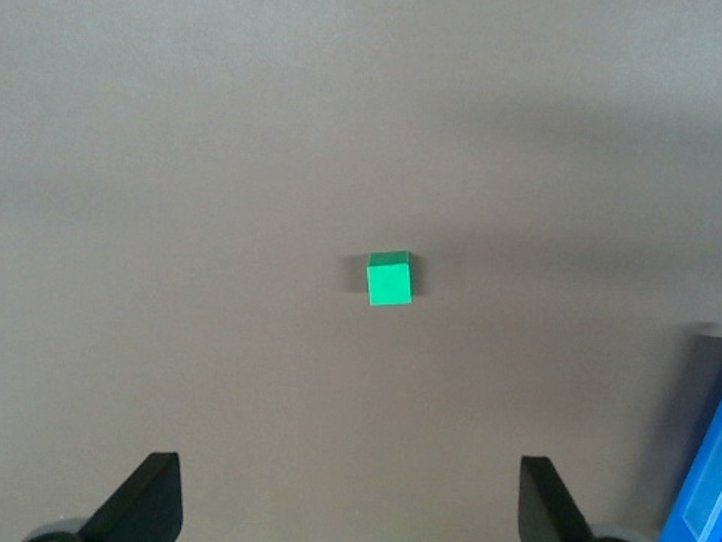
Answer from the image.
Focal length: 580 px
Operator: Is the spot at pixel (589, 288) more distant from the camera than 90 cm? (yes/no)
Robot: No.
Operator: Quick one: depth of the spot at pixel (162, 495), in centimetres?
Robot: 14.0 cm.
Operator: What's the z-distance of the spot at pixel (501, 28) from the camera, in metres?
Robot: 0.432 m.
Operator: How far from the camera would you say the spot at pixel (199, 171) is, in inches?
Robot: 19.5 in.
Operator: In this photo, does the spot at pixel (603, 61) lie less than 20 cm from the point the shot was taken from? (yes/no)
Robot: No.
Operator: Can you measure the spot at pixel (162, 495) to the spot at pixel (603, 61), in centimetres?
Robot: 43.3 cm.
